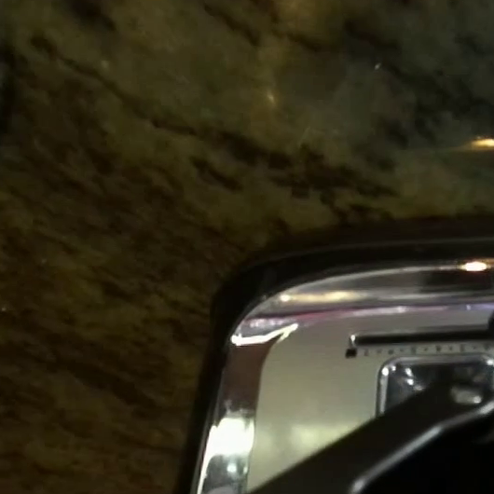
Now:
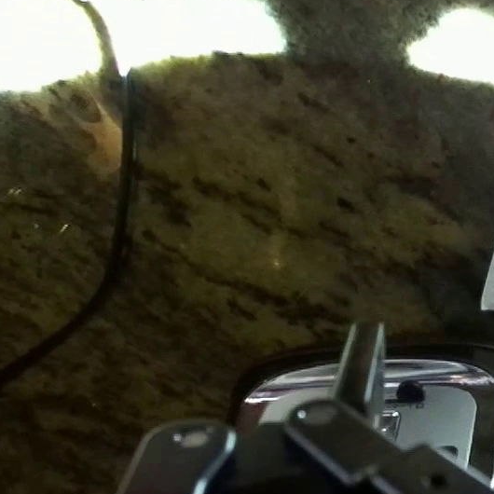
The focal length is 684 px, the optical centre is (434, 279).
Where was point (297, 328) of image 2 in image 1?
[308, 203]
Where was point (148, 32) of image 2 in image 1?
out of view
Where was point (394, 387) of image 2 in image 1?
[485, 313]
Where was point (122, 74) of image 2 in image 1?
out of view
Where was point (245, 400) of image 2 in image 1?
[235, 329]
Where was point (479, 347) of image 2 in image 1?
out of view
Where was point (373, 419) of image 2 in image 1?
on the gripper
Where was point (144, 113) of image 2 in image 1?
out of view
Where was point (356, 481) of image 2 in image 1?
on the gripper
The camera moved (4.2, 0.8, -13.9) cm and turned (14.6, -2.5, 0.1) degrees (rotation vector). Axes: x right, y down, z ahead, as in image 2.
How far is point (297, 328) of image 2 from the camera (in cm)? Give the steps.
Match in image 1: (308, 203)
Lens distortion: small
Corrected for the turn = (308, 203) rotated by (-14.6, 2.5, -0.1) degrees = (338, 378)
Shift in y = 378 - 328 = 50 px
Pixels from centre = 378 - 279 = 99 px
Depth = (focal length * move down - pixels from centre * move ahead) / shift = (684 * 0.8 - 99 * (-13.9)) / 50 = (547.2 - (-1376.1)) / 50 = 1923.3 / 50 = 38.5 cm
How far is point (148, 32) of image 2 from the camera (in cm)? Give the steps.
Match in image 1: out of view, so can't triangulate
Depth ~ 31.2 cm
